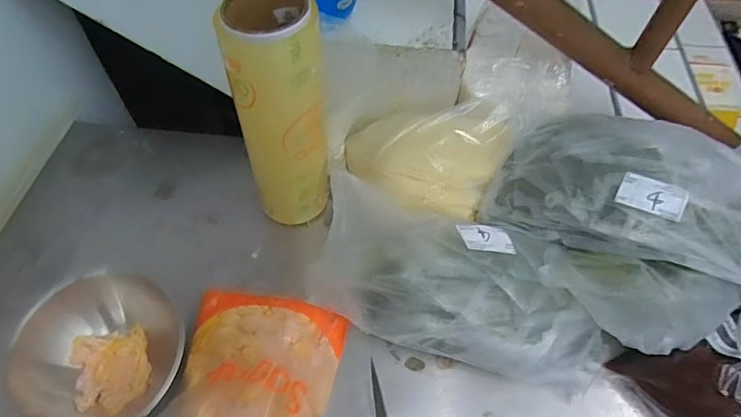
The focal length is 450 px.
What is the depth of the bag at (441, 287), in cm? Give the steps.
Opposite edges: (327, 236), (609, 350)
Physical size ≈ 35.3 cm
Apparent size = √((609 − 327)² + (350 − 236)²) = 304 px
Depth = focal length × physical size ÷ apparent size = 450 × 35.3 ÷ 304 = 52.3 cm
